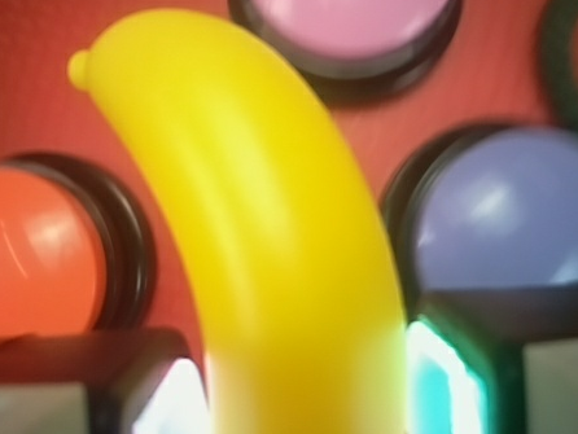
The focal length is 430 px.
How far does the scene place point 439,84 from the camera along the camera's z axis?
0.564ft

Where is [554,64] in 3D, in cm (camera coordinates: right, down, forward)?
(10.6, -6.1, 16.2)

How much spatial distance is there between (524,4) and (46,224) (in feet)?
0.678

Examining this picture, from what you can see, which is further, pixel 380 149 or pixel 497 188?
pixel 380 149

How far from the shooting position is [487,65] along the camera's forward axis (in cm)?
17.1

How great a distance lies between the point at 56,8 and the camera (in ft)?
0.605

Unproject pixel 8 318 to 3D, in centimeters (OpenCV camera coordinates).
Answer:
(-9.7, 3.5, 14.6)

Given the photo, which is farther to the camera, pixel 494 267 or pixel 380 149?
pixel 380 149

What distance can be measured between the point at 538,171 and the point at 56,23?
0.204 meters

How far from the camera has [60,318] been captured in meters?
0.146

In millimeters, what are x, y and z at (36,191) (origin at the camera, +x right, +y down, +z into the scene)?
(-87, -9, 147)

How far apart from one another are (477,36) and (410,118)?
0.150ft

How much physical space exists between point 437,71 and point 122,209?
138mm

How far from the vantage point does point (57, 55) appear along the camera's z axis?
0.604 feet

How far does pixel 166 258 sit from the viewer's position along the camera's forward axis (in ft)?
0.577

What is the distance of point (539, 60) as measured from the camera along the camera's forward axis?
0.166 metres

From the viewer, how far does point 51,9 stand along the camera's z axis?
185mm

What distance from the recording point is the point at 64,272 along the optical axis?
145mm

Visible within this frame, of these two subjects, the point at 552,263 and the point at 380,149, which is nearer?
the point at 552,263

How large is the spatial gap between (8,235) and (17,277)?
15 millimetres

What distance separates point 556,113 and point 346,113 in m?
0.087
